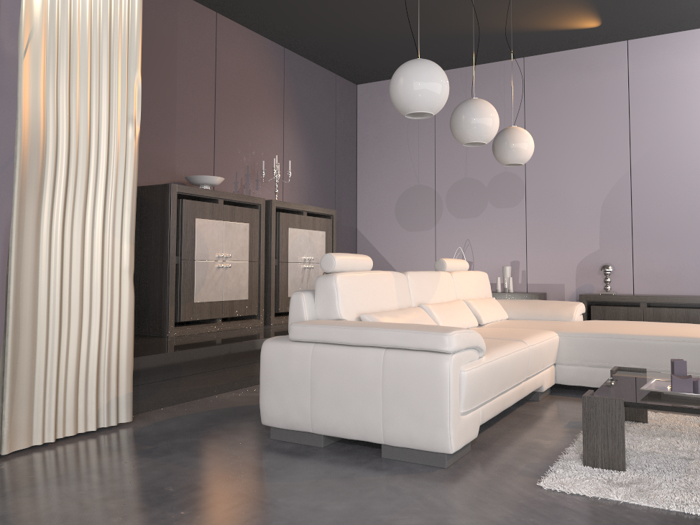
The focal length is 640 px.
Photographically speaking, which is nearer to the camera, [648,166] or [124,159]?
[124,159]

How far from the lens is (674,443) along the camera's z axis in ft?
9.28

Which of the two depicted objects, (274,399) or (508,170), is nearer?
(274,399)

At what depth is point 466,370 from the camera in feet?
8.43

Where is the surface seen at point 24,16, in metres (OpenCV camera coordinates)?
(-1.39, -1.05, 2.66)

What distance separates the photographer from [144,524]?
1954mm

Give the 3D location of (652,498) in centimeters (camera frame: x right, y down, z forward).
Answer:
(101, 79, 216)

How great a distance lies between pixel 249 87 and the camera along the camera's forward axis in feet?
19.0

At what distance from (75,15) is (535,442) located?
2875mm

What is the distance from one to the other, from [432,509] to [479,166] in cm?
517

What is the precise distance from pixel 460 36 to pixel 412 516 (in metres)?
5.01

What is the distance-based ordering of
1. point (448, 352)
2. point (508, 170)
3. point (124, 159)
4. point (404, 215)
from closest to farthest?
point (448, 352) < point (124, 159) < point (508, 170) < point (404, 215)

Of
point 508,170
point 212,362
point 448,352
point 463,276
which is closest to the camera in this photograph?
point 448,352

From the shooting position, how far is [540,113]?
6480mm

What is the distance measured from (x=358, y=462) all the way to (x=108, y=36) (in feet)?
7.51

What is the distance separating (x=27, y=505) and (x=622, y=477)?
6.76ft

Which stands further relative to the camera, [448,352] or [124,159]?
[124,159]

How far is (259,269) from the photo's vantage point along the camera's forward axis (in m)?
5.32

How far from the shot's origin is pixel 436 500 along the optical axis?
2.16 m

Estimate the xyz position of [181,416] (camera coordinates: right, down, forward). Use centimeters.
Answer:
(-88, 81, 336)

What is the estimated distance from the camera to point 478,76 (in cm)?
681

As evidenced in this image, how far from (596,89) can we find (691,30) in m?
0.94

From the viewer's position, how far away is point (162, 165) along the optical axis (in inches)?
193
